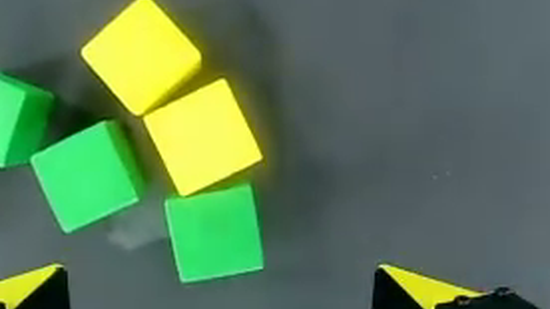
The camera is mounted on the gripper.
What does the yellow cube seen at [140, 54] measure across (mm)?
29 mm
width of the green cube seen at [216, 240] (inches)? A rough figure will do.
1 in
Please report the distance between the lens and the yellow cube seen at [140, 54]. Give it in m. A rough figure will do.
0.13 m
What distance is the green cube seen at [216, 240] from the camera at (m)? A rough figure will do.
0.13 m
